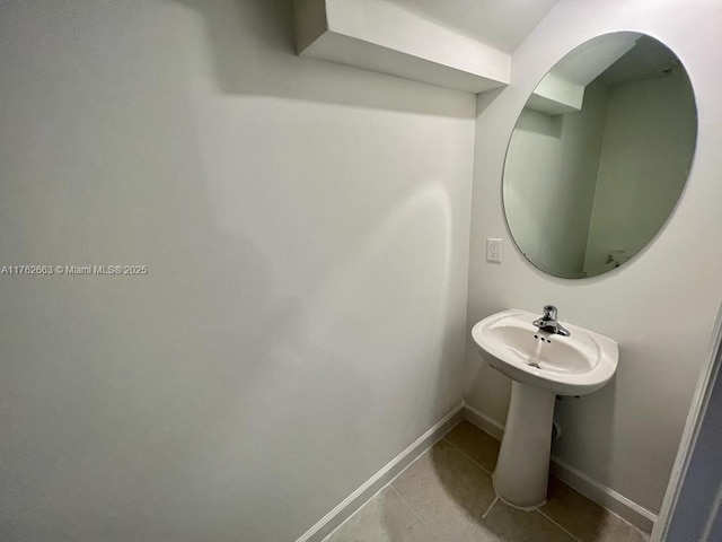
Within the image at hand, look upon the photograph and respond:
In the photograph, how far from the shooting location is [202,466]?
0.78m

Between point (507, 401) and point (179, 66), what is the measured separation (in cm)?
194

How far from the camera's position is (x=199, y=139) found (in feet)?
2.16

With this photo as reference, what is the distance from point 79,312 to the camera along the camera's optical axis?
0.58m

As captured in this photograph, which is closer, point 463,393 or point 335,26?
point 335,26

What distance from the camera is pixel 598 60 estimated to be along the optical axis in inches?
38.1

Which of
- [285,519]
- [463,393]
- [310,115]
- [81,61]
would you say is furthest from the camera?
[463,393]

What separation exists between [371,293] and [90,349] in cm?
83

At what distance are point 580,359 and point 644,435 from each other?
41 centimetres

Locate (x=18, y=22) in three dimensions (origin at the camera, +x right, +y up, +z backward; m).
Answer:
(-0.62, 0.45, -0.47)

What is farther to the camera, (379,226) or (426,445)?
(426,445)

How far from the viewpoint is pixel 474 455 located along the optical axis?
4.75 ft

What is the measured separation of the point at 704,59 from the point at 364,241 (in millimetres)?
1159

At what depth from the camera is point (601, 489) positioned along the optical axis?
117 cm

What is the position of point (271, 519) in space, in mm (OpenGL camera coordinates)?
(-327, -908, -949)

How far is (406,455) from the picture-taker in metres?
1.38

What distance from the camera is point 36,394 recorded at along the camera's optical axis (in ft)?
1.85

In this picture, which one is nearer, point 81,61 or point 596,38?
point 81,61

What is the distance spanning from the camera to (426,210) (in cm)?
120

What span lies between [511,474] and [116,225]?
67.6 inches

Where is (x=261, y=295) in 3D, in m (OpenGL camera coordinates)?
(-0.31, -0.08, -0.81)

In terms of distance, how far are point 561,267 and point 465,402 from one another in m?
1.04

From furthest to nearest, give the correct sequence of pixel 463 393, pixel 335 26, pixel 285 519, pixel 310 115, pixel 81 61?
1. pixel 463 393
2. pixel 285 519
3. pixel 310 115
4. pixel 335 26
5. pixel 81 61
